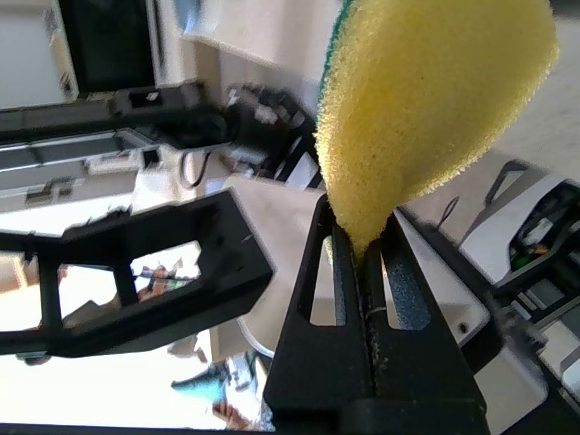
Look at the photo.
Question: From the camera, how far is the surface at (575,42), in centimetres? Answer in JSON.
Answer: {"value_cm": 25.3}

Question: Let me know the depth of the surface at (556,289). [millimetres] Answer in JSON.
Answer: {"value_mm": 884}

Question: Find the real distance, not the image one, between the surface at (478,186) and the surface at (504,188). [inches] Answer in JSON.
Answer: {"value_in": 4.3}

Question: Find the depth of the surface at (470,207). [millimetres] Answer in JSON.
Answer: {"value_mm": 1183}

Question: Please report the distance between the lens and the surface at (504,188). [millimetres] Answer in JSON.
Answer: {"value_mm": 1059}

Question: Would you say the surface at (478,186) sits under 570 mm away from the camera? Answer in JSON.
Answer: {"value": false}

